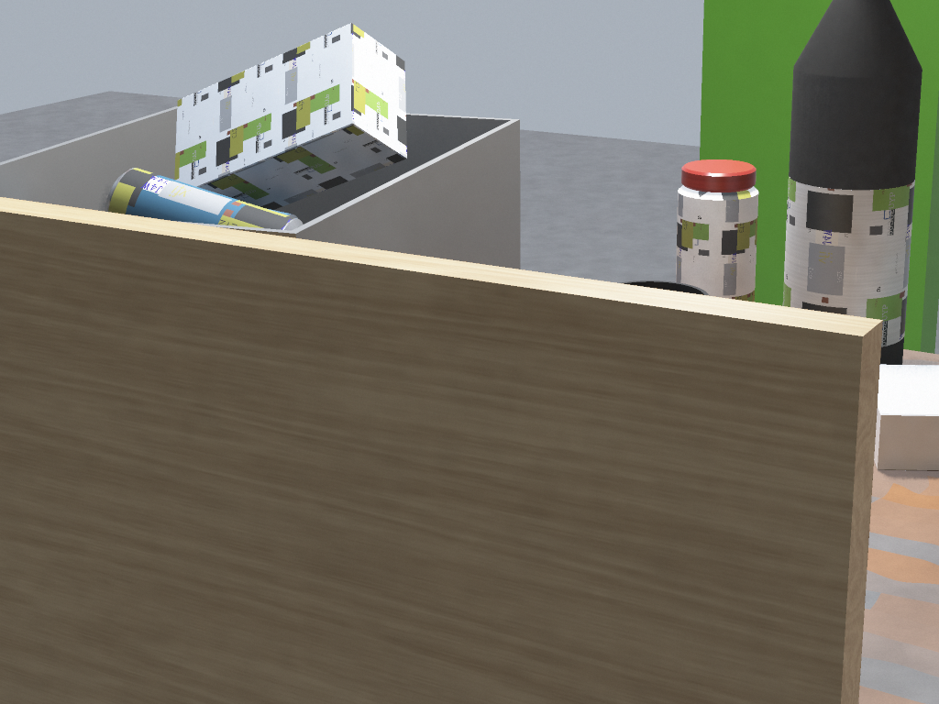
The jar at pixel column 718, row 228 has a depth from the camera of 1.32 meters.
With the box at pixel column 296, row 122 set to zero depth, the spot at pixel column 523, row 222 sits at 3.74 meters.
The spot at pixel column 295, row 203 lies at roughly 1.46 meters from the camera.
Seen from the camera, the spot at pixel column 215, row 185 lies at a depth of 1.28 meters.
